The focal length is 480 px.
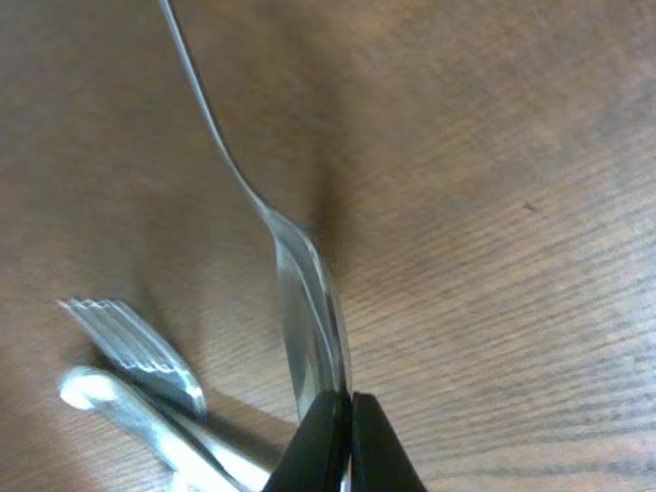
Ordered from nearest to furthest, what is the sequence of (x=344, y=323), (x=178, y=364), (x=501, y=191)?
(x=501, y=191), (x=344, y=323), (x=178, y=364)

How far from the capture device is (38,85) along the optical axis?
14.4 cm

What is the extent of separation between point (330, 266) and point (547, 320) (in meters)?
0.058

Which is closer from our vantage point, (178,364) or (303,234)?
(303,234)

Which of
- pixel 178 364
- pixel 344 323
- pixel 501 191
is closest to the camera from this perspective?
pixel 501 191

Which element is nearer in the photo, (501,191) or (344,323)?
(501,191)

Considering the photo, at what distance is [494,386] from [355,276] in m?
0.048

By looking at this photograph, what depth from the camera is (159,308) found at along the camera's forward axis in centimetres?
15.4

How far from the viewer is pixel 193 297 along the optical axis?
0.489 feet

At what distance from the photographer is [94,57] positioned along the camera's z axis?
0.136 m

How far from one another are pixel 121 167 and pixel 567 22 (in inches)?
4.88

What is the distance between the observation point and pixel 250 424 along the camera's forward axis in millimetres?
157

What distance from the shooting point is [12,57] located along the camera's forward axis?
0.472 feet

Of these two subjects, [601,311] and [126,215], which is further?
[126,215]

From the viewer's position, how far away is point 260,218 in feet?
0.440

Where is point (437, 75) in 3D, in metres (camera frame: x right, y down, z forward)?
(0.026, -0.040, 0.110)

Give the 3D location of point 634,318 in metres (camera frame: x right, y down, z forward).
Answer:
(0.075, 0.018, 0.112)

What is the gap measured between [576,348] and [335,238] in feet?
0.224

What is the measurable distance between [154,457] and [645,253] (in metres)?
0.171

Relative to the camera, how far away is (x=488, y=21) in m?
0.103

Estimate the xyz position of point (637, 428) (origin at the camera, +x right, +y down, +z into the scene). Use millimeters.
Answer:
(80, 47, 120)

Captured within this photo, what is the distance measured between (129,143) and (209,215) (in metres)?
0.032

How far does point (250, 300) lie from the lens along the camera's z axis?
14.3cm
